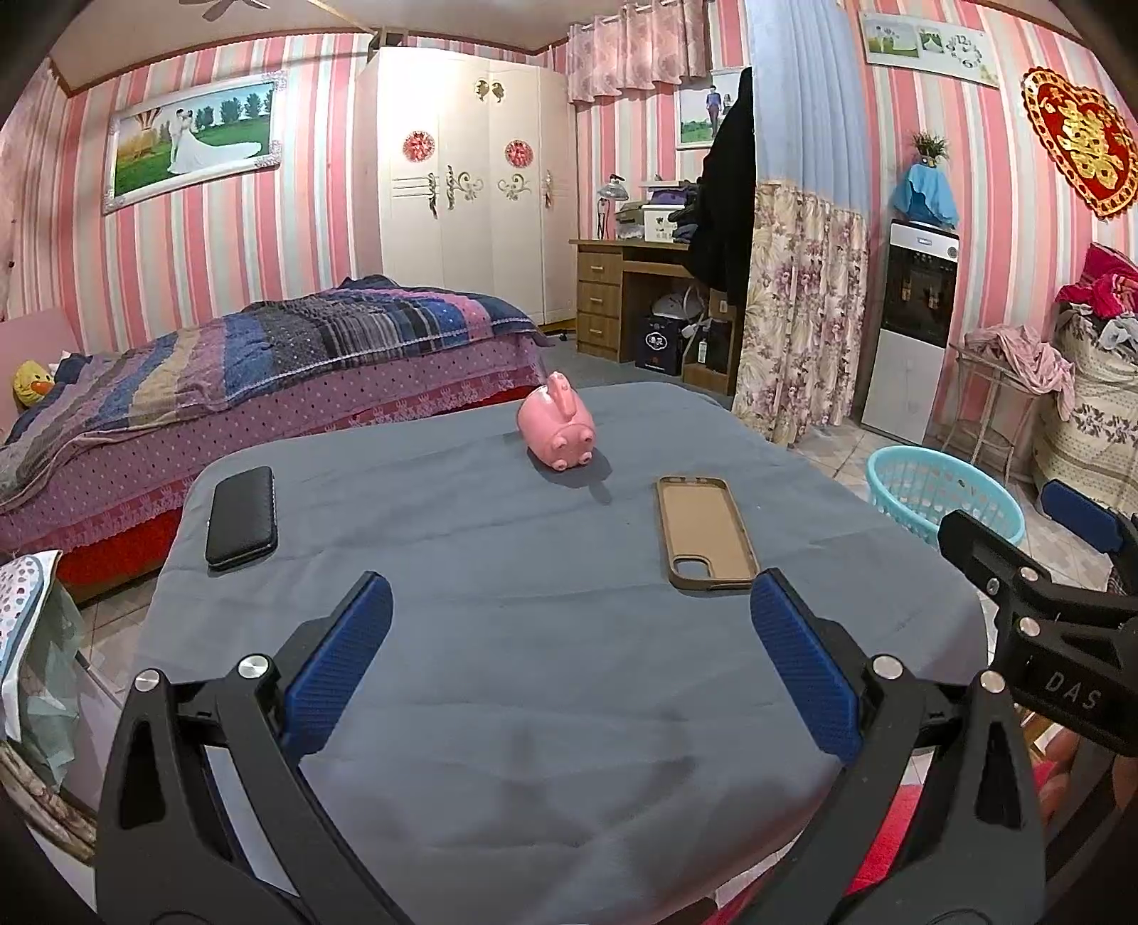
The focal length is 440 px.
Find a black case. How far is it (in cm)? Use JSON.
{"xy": [241, 517], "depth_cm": 34.9}
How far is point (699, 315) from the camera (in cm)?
227.4
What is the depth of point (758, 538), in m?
0.362
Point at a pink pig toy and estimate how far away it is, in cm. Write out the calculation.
Position in the image: (557, 430)
Endpoints: (537, 388), (577, 467)
Apparent size = sqrt((577 - 537)^2 + (467 - 388)^2) = 89 px
Physical size ≈ 9.5 cm
Distance from the camera = focal length * physical size / apparent size = 440 * 9.5 / 89 = 47.0 cm
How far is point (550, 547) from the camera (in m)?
0.360
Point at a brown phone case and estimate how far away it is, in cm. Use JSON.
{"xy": [705, 532], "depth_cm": 36.9}
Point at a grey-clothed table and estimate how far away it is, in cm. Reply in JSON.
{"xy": [497, 640], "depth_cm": 27.3}
